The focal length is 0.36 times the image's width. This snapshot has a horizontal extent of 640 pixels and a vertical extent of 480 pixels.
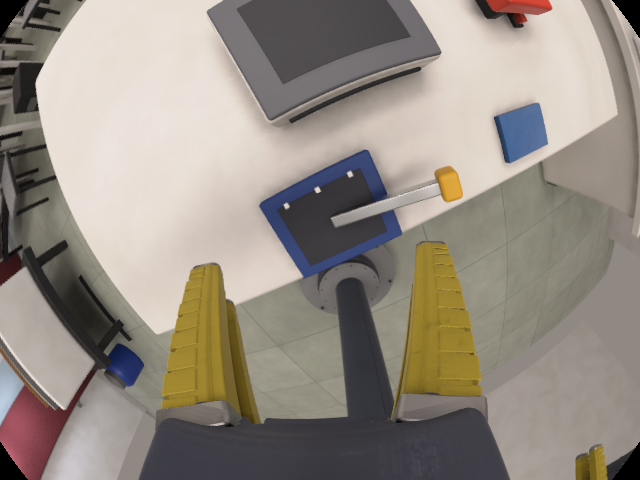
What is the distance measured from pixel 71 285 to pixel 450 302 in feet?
10.281

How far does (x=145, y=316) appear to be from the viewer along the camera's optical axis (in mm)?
411

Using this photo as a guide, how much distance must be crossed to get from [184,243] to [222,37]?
1.010 feet

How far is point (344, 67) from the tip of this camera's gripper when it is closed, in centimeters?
20.3

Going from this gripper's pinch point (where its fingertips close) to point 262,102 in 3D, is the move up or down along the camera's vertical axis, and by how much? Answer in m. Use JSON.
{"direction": "up", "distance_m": 0.165}

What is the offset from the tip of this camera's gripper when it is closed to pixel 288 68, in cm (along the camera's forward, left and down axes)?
(3.5, 3.1, -19.6)

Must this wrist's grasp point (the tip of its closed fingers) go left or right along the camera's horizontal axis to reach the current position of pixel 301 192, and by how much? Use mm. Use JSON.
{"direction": "left", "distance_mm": 23}

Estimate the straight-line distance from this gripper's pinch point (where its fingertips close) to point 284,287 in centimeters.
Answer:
121.1

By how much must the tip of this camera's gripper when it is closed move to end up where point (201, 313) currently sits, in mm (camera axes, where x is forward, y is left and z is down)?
(-55, 52, 6)

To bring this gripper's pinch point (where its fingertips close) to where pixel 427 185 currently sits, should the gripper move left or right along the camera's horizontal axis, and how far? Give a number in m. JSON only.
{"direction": "right", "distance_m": 0.120}

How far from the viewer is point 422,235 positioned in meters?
1.180

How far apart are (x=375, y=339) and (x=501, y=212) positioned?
114.5 cm

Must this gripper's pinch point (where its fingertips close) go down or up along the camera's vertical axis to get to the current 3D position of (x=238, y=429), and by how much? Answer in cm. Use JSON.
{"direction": "down", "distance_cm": 2.2}

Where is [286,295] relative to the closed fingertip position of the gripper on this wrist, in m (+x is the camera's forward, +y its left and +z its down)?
(1.191, 0.201, 0.307)

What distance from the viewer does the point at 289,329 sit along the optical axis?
1457mm

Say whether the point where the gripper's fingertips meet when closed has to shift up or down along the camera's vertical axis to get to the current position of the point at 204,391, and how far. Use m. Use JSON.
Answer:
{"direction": "down", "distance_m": 0.020}

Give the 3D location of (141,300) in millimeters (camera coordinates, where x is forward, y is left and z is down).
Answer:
(391, 402, 136)

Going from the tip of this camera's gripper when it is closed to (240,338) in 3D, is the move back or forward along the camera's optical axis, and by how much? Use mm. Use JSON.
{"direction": "back", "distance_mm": 21}

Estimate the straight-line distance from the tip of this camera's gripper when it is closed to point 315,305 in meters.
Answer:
1.220

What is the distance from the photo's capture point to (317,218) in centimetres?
29.8
